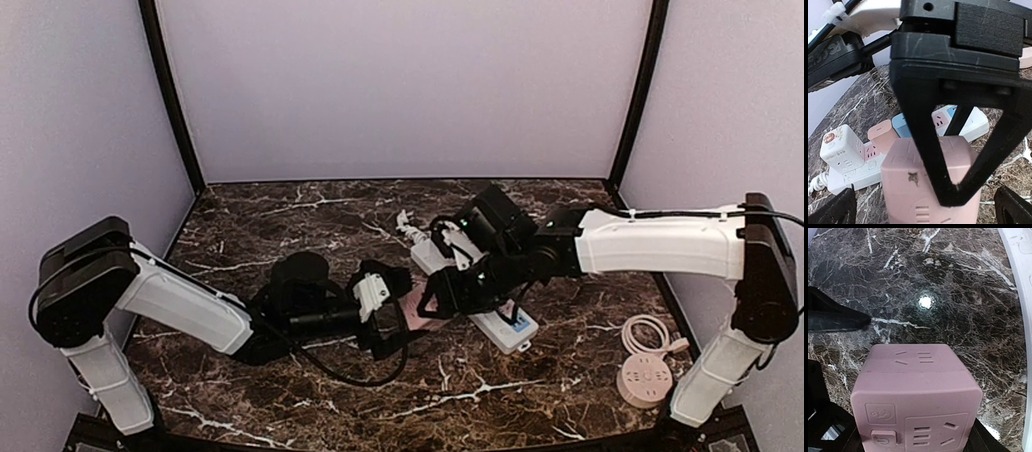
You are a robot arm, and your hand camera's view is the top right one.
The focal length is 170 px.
<question>remaining end effector advance to the white cube adapter at pixel 839,148? I need it in inches. Leave out the unit.</question>
<answer>4.6</answer>
<question>What direction, left or right, puts the gripper in line with the white cube adapter at pixel 839,148?</question>
<answer>left</answer>
<question>Hey, is the blue plug at pixel 900,125 within 4.2 inches of your fingertips right now? Write 1 for yes and 0 for no.</question>
<answer>0</answer>
<question>How far in front of the tool tip does the pink plug at pixel 881,134 sit along the tool axis, ignoring sideways offset? I need it in inches. Leave out the unit.</question>
<answer>5.6</answer>
<question>how much left or right till im lined up with the pink plug at pixel 881,134
I need it in inches. Leave out the unit. Use signs: + is right.</question>
<answer>-2.6</answer>
